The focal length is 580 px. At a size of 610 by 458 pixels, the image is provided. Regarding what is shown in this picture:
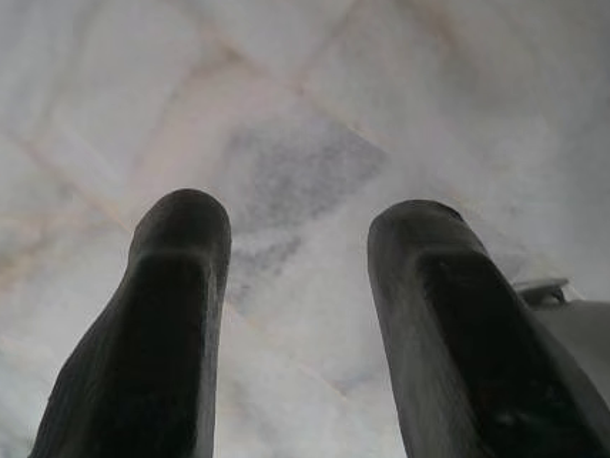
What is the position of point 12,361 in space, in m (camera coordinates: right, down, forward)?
(-0.377, 0.171, 0.715)

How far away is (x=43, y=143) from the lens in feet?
2.261

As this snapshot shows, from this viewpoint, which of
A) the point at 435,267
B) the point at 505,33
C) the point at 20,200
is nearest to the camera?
the point at 435,267

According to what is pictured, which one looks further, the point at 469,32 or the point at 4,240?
the point at 4,240

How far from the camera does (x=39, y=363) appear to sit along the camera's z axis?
0.708m

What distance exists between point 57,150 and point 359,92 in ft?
1.230

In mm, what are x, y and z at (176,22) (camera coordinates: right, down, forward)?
(-153, -243, 654)

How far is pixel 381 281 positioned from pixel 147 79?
0.631 m

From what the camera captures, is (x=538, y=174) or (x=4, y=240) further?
(x=4, y=240)

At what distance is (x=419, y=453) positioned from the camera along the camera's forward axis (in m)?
0.076

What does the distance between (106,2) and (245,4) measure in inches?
6.97

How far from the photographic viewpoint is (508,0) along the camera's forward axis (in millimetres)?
611

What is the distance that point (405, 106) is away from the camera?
0.627m

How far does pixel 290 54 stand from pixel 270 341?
0.325 metres

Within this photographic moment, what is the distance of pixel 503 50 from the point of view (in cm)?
61.3

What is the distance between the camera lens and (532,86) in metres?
0.612

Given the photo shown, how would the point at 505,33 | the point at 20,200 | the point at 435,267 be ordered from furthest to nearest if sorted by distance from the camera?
the point at 20,200 > the point at 505,33 > the point at 435,267

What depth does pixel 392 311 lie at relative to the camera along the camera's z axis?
0.085 meters

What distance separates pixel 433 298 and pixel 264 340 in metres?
0.604

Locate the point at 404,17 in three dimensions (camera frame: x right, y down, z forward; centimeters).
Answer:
(10.6, -23.0, 62.3)

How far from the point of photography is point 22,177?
0.697 metres

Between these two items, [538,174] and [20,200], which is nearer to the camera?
[538,174]

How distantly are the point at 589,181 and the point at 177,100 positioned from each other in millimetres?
455
